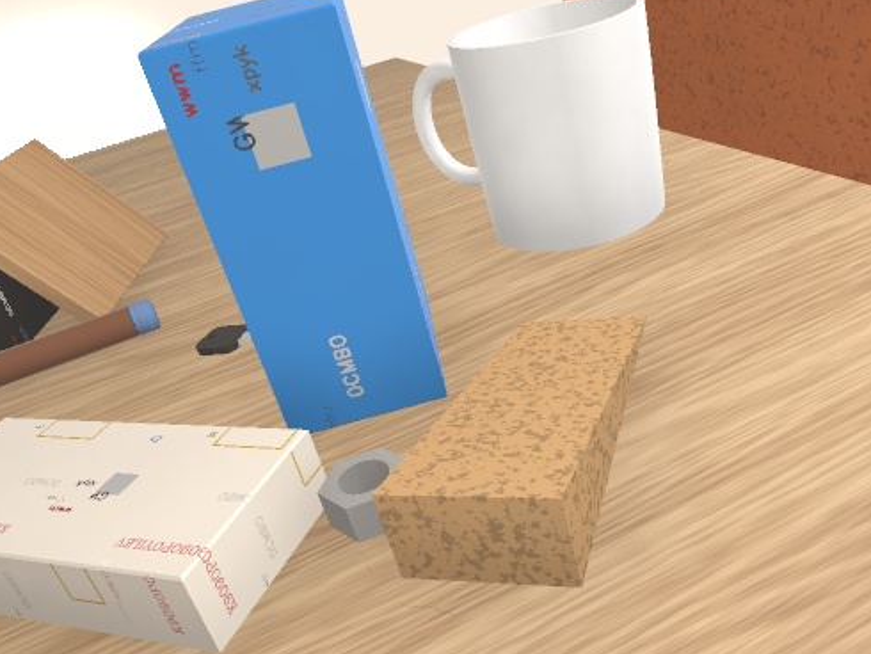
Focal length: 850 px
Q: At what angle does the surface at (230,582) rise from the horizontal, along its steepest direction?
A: ~90°.
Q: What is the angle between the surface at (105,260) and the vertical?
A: ~35°.
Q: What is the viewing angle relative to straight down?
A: ~63°.
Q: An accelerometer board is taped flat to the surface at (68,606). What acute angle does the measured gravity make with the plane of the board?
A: ~0°.
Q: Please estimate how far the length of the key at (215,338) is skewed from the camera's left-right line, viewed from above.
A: ~18°.
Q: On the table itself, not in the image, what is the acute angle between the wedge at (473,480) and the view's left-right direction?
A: ~71°.
